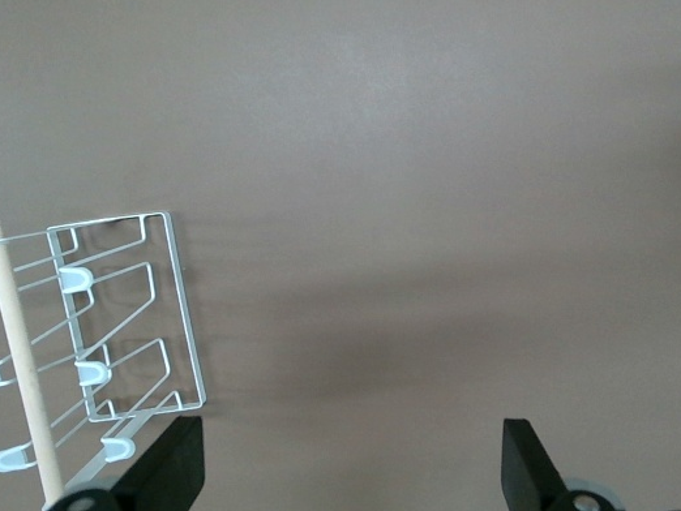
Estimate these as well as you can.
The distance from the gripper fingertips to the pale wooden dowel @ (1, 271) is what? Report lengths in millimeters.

Estimated at 332 millimeters.

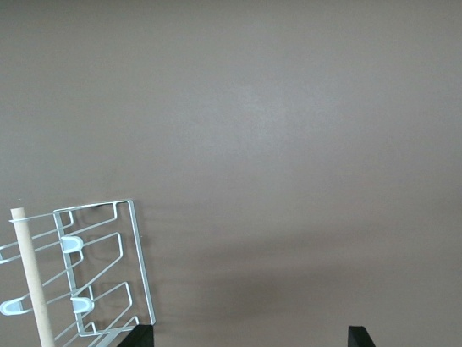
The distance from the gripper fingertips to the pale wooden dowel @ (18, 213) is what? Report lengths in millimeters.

Estimated at 344 millimeters.

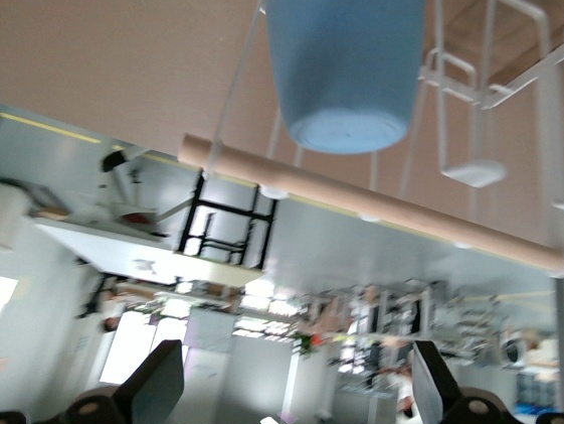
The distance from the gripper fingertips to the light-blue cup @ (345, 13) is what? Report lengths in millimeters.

Estimated at 140 millimeters.

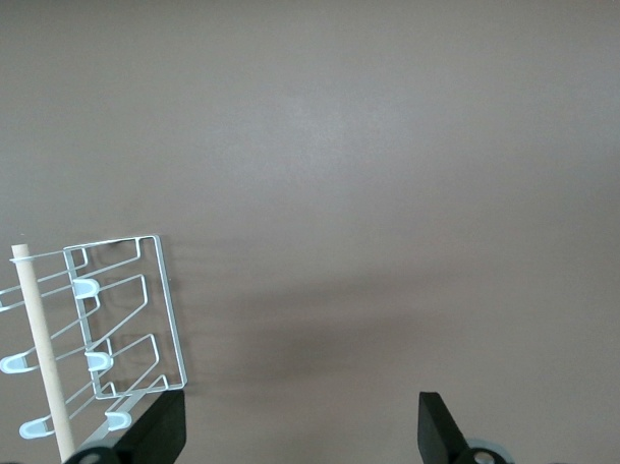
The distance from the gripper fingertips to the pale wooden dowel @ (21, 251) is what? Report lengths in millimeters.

Estimated at 344 millimeters.

